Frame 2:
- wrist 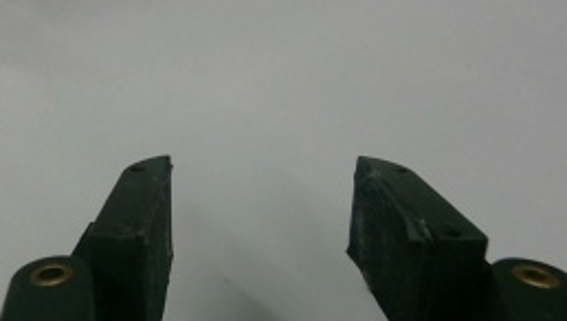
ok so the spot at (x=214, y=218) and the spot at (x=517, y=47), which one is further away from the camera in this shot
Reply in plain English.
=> Between the spot at (x=517, y=47) and the spot at (x=214, y=218), the one that lies farther from the camera is the spot at (x=517, y=47).
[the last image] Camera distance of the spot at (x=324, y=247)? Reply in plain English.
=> The distance between the lens and the spot at (x=324, y=247) is 14.6 centimetres.
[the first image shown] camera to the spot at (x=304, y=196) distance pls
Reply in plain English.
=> The depth at the spot at (x=304, y=196) is 15.5 centimetres.
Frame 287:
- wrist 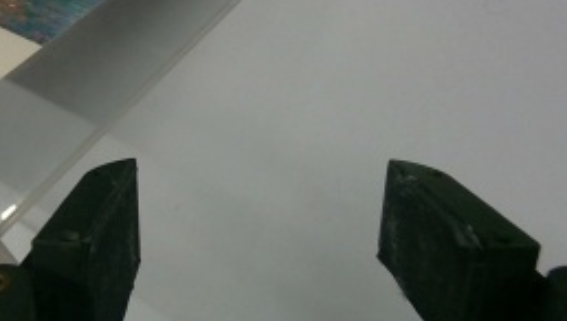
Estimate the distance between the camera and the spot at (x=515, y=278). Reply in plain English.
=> The depth at the spot at (x=515, y=278) is 7.3 centimetres.
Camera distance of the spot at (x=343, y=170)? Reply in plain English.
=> From the viewpoint of this photo, the spot at (x=343, y=170) is 20.9 centimetres away.
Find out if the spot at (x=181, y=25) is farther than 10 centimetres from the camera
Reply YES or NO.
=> YES
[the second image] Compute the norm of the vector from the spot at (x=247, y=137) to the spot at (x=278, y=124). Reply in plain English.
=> Between the spot at (x=247, y=137) and the spot at (x=278, y=124), the distance is 1.5 centimetres.
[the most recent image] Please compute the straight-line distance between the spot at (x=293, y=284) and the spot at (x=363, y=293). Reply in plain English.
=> The actual distance between the spot at (x=293, y=284) and the spot at (x=363, y=293) is close to 2.6 centimetres.
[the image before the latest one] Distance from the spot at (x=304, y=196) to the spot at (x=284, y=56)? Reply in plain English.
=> As the crow flies, the spot at (x=284, y=56) to the spot at (x=304, y=196) is 6.4 centimetres.
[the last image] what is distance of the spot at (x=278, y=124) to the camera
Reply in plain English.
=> Seen from the camera, the spot at (x=278, y=124) lies at a depth of 22.0 centimetres.
